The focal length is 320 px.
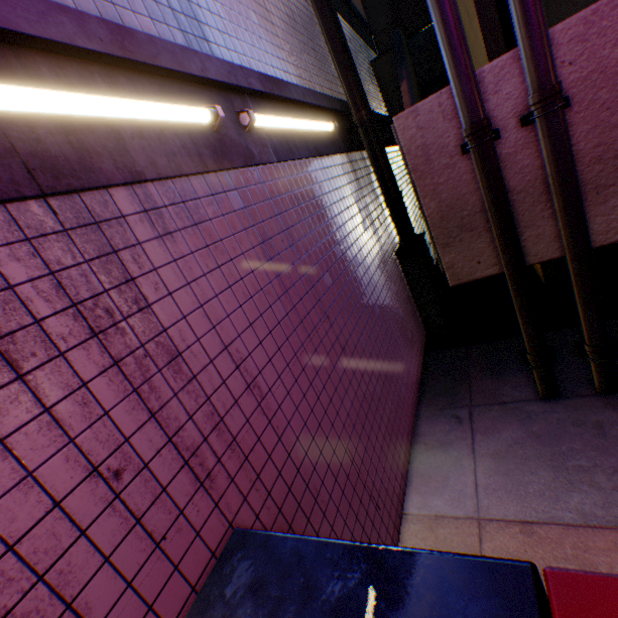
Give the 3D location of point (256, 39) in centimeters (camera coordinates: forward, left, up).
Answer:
(324, 52, 271)

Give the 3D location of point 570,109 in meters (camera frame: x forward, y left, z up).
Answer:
(2.95, -2.41, 1.84)

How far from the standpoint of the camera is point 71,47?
4.72 feet

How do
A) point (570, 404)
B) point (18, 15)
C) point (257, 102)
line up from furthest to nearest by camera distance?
1. point (570, 404)
2. point (257, 102)
3. point (18, 15)

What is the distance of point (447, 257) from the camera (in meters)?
3.91

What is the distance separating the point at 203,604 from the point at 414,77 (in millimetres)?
10381

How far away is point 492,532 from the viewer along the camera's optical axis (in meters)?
2.82

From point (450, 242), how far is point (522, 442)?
2.33 m

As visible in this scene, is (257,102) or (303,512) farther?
(257,102)

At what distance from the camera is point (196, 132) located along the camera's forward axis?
6.87 ft

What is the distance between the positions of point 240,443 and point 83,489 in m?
0.77

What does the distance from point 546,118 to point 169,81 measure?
9.75 ft

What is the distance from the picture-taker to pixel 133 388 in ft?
4.51

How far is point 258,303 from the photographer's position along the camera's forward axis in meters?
2.22

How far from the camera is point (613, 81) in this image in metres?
2.77

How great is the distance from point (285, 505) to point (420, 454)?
250cm

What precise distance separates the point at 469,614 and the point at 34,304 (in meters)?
1.63

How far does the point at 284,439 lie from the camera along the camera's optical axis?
6.88 ft

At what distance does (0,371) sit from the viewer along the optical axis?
1.04 meters

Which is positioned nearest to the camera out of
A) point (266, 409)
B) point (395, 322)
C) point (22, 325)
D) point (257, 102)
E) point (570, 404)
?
point (22, 325)

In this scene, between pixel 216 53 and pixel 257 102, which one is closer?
pixel 216 53

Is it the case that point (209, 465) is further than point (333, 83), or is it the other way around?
point (333, 83)

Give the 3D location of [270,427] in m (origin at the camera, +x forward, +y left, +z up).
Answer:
(2.01, 0.24, -0.74)
